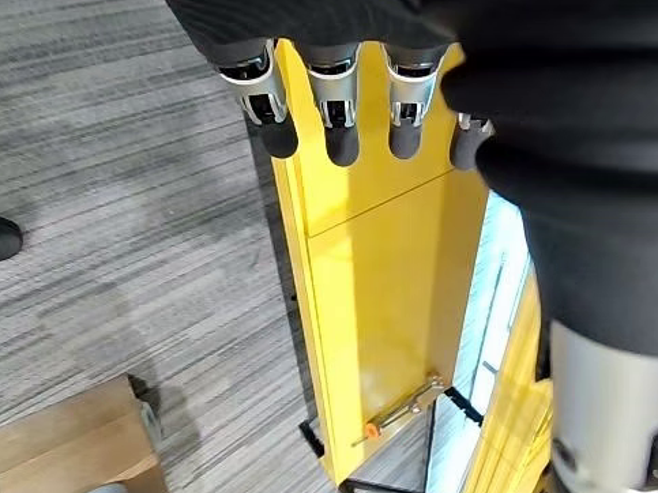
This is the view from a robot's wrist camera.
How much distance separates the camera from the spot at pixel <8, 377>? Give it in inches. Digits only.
26.0

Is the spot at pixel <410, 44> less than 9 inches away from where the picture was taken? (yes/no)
Yes.

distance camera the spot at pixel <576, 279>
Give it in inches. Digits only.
2.2

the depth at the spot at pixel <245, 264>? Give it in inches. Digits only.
32.8

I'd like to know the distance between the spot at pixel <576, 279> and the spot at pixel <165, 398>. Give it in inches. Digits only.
36.1

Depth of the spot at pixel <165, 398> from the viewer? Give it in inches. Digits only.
33.7

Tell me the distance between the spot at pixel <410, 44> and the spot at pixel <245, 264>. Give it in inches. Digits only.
29.8

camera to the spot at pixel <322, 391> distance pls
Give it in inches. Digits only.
33.0

